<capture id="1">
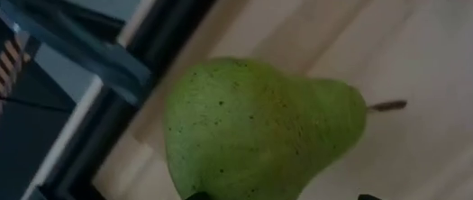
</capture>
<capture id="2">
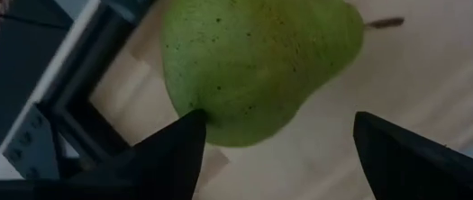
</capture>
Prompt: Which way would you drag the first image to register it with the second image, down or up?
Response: up

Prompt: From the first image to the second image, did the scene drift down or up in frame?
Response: up

